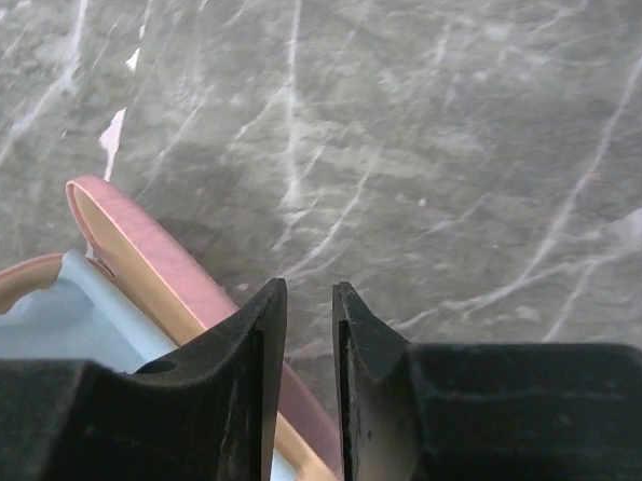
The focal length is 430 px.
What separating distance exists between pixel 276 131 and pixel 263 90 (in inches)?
0.78

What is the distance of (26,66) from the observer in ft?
0.69

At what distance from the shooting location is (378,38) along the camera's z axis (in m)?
0.18

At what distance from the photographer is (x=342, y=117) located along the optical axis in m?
0.18

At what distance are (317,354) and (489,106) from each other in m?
0.13

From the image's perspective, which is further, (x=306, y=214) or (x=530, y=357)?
(x=306, y=214)

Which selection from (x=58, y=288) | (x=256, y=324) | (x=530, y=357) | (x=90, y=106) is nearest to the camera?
(x=530, y=357)

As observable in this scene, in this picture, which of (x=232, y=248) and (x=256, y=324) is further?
(x=232, y=248)

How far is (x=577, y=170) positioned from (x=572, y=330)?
64 mm

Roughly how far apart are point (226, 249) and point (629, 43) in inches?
7.37

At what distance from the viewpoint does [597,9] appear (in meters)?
0.17

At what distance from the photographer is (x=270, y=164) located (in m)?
0.19

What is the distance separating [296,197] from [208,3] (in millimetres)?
100

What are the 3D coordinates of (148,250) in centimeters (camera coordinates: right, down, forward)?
(-6.4, 0.4, 15.7)

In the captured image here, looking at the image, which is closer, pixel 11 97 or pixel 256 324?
pixel 256 324

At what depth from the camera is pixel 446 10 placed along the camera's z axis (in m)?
0.18

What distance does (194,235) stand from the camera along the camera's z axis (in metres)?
0.20

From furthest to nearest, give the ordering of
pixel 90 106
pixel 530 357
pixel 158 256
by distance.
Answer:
pixel 90 106 → pixel 158 256 → pixel 530 357

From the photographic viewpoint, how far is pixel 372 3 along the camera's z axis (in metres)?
0.18

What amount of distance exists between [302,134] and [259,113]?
0.073ft

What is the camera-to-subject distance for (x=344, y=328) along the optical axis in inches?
4.26

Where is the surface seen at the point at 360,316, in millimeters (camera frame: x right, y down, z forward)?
(10, 19, 108)

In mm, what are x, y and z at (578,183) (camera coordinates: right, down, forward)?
(104, -23, 168)
